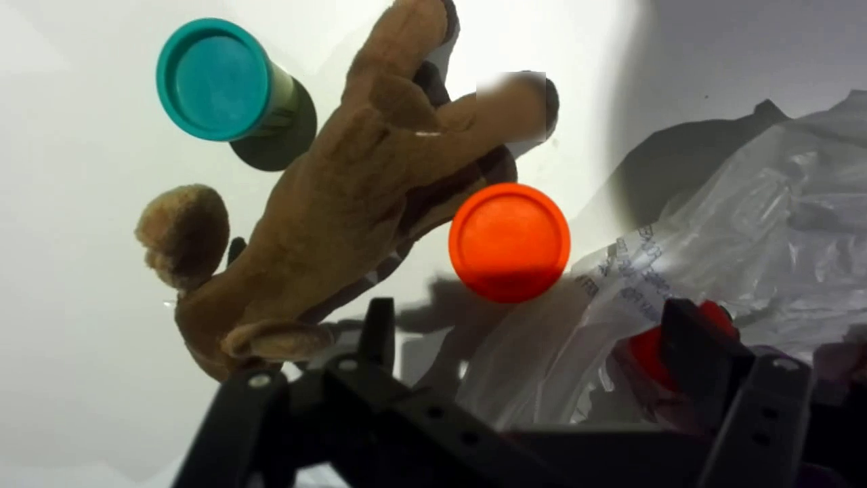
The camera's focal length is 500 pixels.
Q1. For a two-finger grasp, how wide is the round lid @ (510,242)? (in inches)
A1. 2 inches.

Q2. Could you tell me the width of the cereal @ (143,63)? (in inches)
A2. Not in the image.

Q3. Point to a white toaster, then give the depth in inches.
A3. Not in frame.

